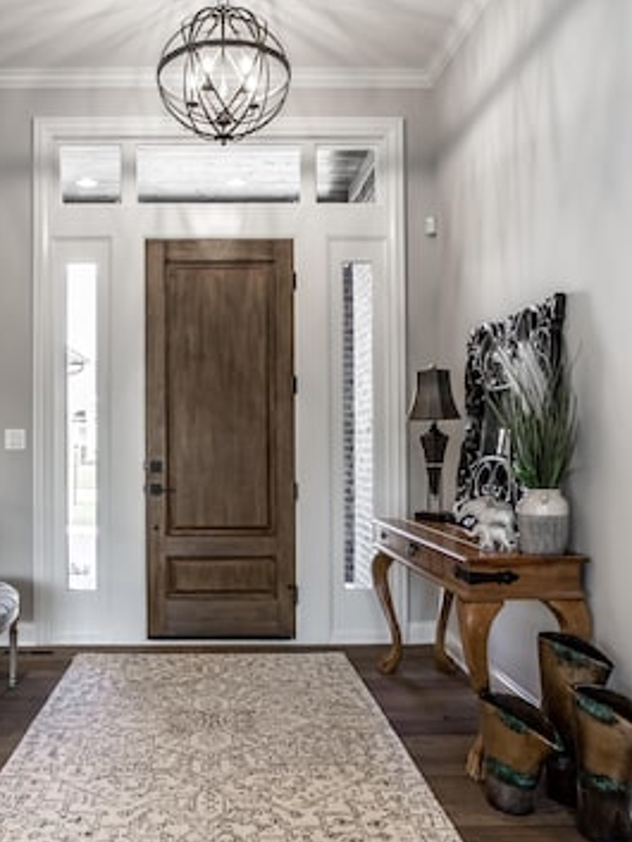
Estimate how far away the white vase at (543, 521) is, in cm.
249.4
